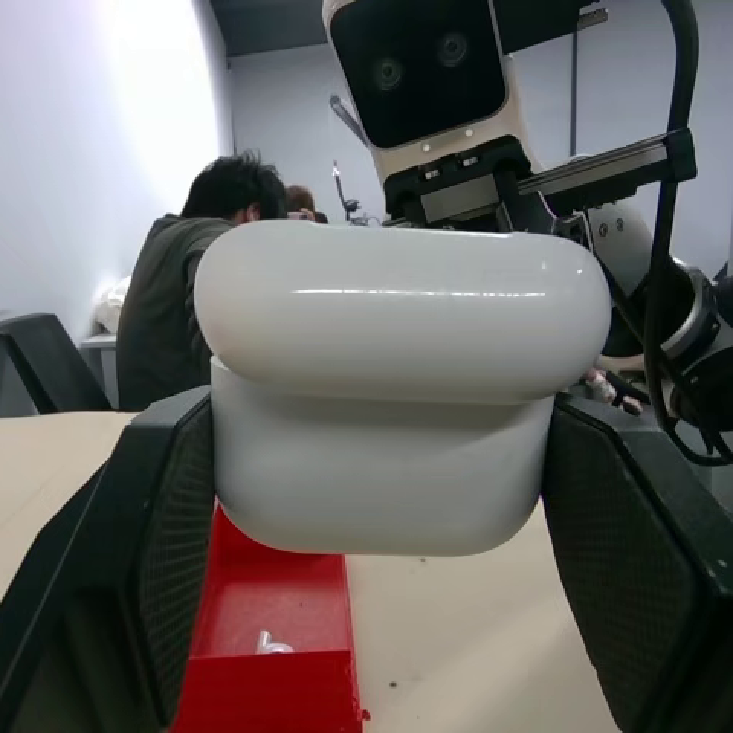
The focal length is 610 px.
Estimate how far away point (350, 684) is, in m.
0.223
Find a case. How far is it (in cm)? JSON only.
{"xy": [393, 399], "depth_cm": 8.1}
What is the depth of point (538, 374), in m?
0.077
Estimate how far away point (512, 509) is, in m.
0.089
